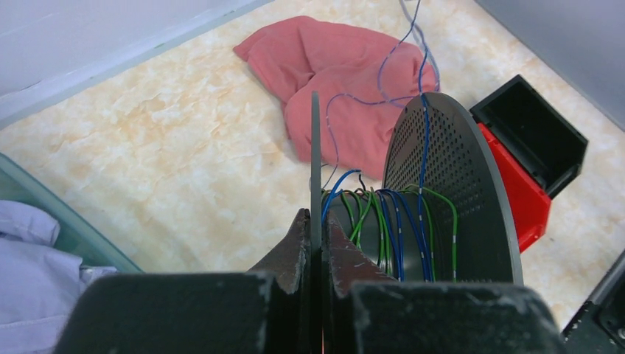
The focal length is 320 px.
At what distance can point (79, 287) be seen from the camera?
34.3cm

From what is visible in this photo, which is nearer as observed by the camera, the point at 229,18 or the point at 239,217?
the point at 239,217

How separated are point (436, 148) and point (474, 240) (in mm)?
51

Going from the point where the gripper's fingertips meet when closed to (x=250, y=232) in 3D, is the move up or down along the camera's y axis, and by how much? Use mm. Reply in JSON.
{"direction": "down", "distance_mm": 56}

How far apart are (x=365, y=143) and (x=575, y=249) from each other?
0.37 meters

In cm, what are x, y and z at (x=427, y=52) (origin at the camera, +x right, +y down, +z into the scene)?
(20.4, -23.1, 58.8)

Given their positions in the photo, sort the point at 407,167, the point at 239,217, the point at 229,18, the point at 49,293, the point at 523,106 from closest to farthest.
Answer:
the point at 407,167 < the point at 49,293 < the point at 239,217 < the point at 523,106 < the point at 229,18

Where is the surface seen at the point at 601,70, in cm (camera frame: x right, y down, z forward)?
(55.3, -20.8, 61.5)

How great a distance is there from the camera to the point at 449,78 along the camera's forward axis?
0.57 metres

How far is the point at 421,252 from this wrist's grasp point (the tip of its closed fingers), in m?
0.05

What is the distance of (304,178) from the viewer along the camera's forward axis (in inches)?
18.55

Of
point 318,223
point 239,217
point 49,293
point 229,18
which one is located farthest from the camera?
point 229,18

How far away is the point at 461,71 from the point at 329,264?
0.60 metres

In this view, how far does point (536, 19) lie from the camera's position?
65.0 centimetres

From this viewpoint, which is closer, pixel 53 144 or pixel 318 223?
pixel 318 223

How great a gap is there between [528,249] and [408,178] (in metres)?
0.40

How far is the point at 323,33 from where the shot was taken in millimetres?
564

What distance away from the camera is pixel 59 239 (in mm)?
382

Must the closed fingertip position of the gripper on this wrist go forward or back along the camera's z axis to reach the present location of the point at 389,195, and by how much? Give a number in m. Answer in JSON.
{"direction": "forward", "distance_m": 0.022}

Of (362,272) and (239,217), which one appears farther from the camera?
(239,217)

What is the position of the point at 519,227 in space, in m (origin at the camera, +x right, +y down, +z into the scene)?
(0.291, 0.073, 0.455)

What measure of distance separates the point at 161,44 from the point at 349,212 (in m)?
0.52

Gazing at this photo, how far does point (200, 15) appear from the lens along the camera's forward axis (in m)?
0.55

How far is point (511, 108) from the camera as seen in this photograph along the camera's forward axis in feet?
1.70

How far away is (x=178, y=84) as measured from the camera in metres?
0.50

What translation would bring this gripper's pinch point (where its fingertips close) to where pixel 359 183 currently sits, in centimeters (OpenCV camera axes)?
(6.3, -1.0, 33.1)

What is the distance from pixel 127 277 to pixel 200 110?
49.5 cm
